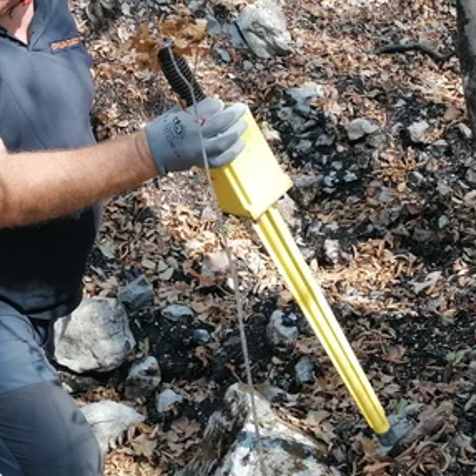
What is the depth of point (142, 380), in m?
4.203
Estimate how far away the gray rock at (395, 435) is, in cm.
329.5
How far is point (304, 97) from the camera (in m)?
5.598
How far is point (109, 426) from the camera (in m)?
4.004
